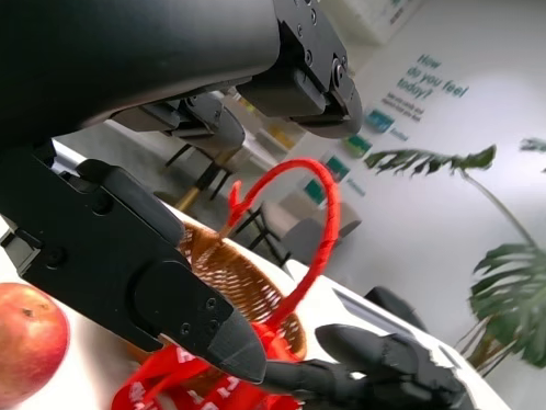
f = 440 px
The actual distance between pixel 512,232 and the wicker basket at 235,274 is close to 2.66m.
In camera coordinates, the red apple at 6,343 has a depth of 0.24m.
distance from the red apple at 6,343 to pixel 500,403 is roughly 1.30m
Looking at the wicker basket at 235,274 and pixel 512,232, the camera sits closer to the wicker basket at 235,274.
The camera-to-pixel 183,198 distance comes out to 3.04m.
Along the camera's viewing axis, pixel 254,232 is 3.52m out.
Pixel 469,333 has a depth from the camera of 2.57m.
